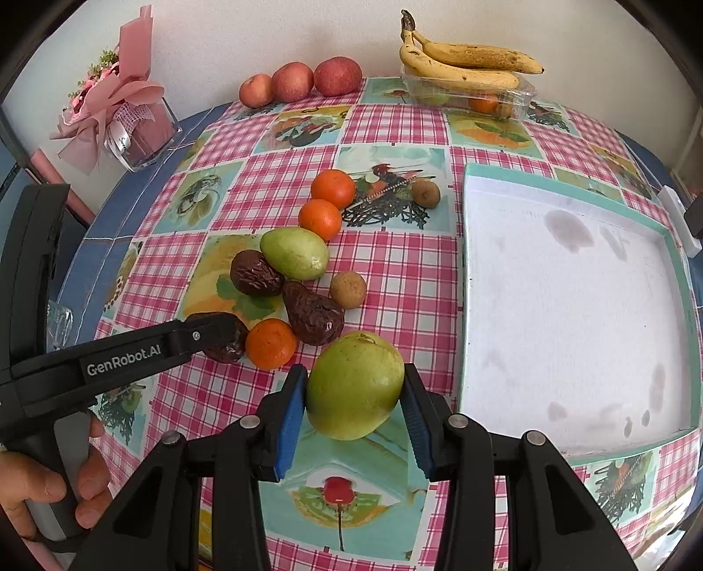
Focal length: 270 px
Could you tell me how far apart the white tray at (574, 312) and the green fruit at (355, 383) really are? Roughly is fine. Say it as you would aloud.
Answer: one hundred eighty-nine millimetres
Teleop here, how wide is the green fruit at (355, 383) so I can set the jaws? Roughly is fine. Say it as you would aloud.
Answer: thirty-six millimetres
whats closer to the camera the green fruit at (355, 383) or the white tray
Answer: the green fruit
